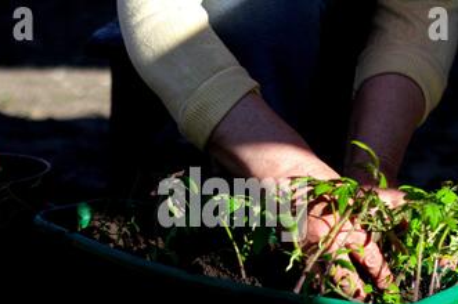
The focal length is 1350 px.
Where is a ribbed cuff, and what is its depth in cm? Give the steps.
Pixel: (407, 69)
Edges: (360, 58), (444, 87)
Size in pixels = sqrt((444 - 360)**2 + (87 - 58)**2) = 89 px
Real size ~ 11.0 cm
Distance from the camera = focal length * real size / size in pixels = 1350 * 11.0 / 89 = 166.9 cm
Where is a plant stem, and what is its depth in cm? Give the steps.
Pixel: (321, 249)
Edges: (294, 290), (349, 209)
Size in pixels = sqrt((349 - 294)**2 + (290 - 209)**2) = 98 px
Real size ~ 10.3 cm
Distance from the camera = focal length * real size / size in pixels = 1350 * 10.3 / 98 = 141.9 cm
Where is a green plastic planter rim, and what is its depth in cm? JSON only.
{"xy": [251, 289], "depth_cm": 143.4}
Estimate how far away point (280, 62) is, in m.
1.69
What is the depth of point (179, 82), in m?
1.53
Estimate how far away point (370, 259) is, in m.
1.45
